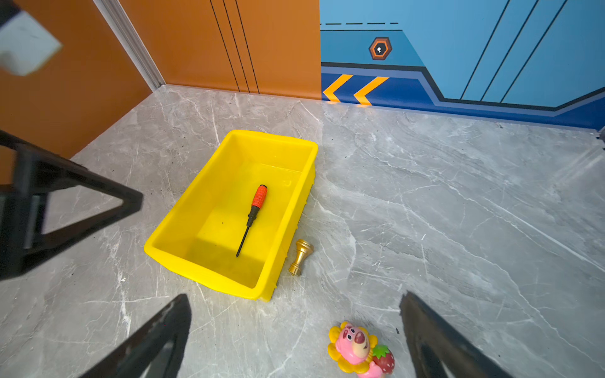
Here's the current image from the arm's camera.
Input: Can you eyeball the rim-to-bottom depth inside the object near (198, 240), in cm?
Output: 7.4
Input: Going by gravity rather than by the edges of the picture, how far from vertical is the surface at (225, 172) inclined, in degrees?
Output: 2
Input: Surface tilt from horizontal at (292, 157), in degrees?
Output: 90
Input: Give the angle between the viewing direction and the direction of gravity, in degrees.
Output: 37
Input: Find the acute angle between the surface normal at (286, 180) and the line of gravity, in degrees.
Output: 1
